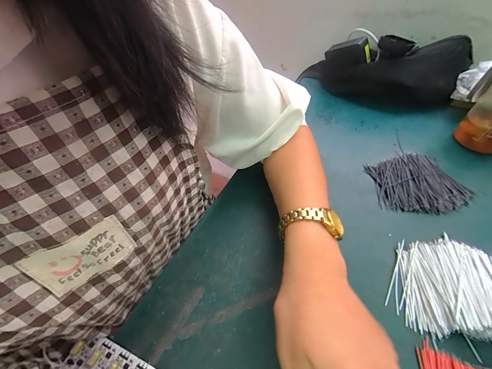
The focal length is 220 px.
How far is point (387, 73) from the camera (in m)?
0.398
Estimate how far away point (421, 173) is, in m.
0.307
